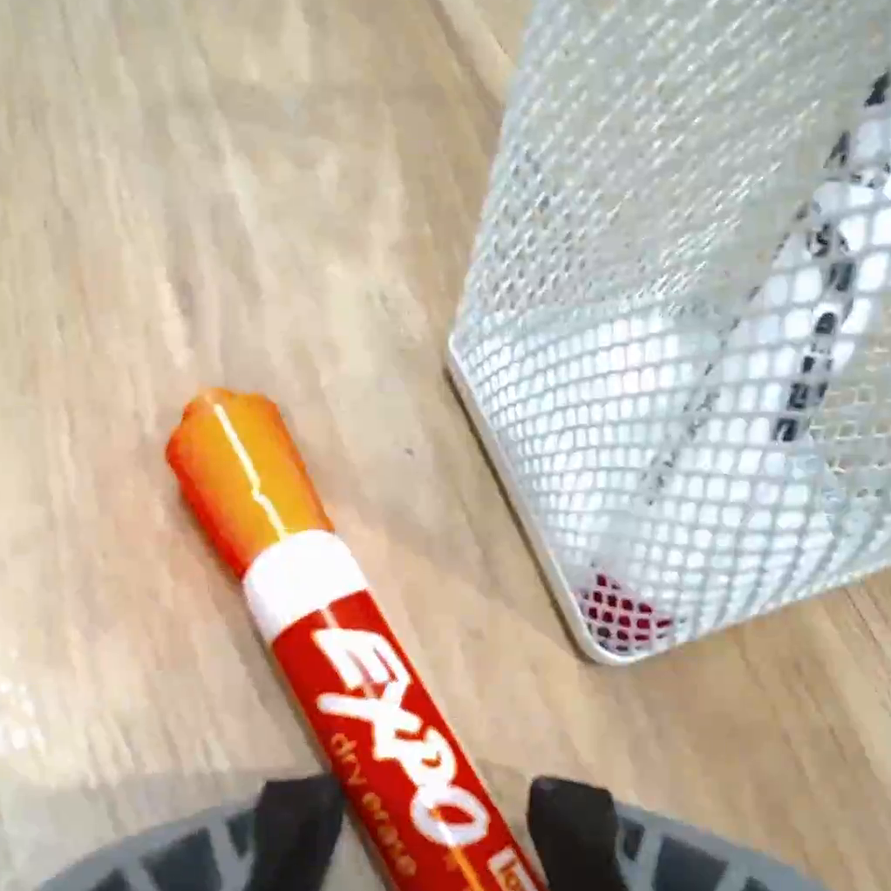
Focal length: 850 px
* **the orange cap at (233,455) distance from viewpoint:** 12.4cm
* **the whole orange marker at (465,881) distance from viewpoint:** 10.7cm
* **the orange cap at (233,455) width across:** 1.8cm
